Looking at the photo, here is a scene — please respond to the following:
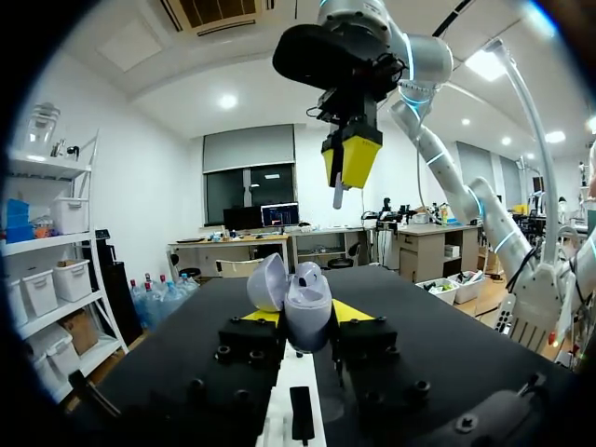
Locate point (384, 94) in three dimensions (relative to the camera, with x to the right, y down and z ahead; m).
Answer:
(0.067, -0.116, 0.133)

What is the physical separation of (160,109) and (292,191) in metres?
2.363

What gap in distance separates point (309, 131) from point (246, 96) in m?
1.276

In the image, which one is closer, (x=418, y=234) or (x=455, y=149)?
(x=418, y=234)

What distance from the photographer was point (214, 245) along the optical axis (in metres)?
2.196

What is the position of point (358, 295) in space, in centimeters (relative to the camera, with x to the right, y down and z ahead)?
(13.8, 18.1, 48.7)

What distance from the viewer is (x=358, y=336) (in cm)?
6.9

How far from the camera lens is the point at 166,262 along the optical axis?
212.9 centimetres

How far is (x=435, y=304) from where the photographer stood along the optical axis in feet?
1.182

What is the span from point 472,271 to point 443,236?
2.215 ft

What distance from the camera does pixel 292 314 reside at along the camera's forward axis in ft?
0.302

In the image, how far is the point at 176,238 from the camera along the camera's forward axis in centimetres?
243.1

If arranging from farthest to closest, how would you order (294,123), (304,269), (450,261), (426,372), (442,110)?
(294,123), (442,110), (450,261), (426,372), (304,269)

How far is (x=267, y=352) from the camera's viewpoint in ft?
0.223

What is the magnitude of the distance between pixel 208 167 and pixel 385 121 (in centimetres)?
314.5

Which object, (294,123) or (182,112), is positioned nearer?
(182,112)

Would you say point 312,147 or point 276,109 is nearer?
point 276,109

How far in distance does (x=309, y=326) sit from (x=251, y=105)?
2737 millimetres

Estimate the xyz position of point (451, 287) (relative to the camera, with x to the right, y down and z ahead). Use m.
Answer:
(1.279, 0.531, 1.337)

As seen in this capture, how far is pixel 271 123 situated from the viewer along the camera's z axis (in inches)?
108.45

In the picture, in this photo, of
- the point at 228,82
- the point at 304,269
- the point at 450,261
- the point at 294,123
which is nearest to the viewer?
the point at 304,269

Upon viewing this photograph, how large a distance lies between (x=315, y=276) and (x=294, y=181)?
3007 mm

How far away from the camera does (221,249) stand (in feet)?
9.099
